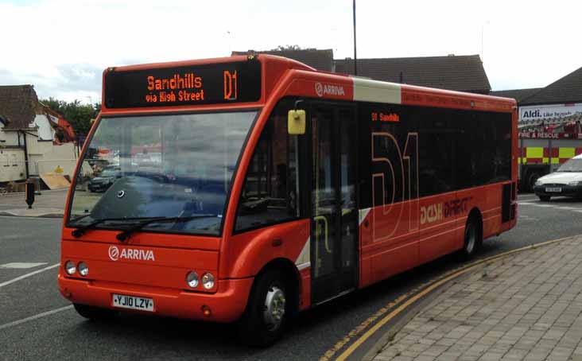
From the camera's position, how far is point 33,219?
69.6ft

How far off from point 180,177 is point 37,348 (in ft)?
6.85

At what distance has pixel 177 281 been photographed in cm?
607

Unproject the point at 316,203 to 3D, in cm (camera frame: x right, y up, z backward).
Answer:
(27, -24, -711)

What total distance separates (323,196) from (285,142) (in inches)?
36.5

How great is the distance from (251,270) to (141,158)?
1596 mm

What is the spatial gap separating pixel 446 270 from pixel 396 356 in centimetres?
520

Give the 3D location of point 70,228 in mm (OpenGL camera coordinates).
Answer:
(-2176, -474, -6723)

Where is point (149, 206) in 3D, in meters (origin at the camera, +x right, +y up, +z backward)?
(-1.33, -0.24, -6.39)

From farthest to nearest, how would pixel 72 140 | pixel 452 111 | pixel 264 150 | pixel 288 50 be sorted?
pixel 288 50
pixel 72 140
pixel 452 111
pixel 264 150

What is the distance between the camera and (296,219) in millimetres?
6789

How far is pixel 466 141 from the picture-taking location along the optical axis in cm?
1104

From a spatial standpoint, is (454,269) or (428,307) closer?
(428,307)

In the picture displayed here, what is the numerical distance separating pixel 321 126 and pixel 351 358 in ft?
8.09

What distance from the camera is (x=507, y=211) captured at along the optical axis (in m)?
12.7

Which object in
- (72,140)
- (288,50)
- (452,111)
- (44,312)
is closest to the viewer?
(44,312)

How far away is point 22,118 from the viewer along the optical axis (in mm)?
57219

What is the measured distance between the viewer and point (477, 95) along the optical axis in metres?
11.5

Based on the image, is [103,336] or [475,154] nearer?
[103,336]

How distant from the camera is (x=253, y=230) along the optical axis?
20.3 ft

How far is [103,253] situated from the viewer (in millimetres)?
6461

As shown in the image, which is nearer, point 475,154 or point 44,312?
point 44,312

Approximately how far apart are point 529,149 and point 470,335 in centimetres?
2156
